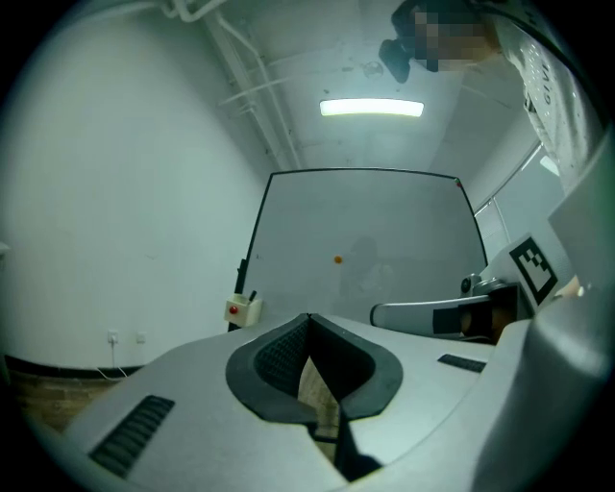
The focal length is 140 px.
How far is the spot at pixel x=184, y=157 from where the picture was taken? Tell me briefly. The depth is 1.17 meters.
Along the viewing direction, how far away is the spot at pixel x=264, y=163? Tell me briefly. Looks like 2.76 meters.
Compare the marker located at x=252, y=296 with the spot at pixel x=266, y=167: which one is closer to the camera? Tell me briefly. I'd say the marker located at x=252, y=296.
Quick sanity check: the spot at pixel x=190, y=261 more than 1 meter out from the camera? yes
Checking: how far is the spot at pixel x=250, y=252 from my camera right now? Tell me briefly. The camera is 0.76 meters from the spot at pixel x=250, y=252.
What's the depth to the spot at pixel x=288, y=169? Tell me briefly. The depth is 3.06 meters.
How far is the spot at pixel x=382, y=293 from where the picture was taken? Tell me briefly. The depth is 0.57 meters.
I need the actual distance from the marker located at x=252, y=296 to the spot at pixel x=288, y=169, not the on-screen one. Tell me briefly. Roughly 3.16 meters.
